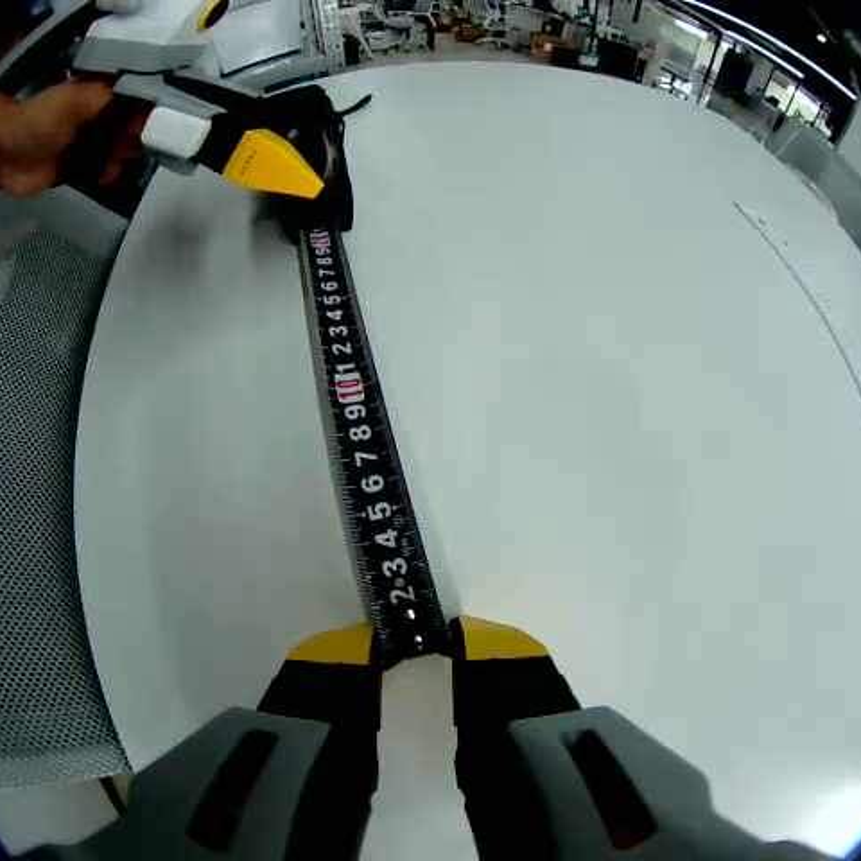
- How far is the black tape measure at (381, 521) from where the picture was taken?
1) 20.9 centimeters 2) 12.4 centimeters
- 2)
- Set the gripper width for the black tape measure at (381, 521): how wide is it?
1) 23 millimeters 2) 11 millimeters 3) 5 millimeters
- 1)
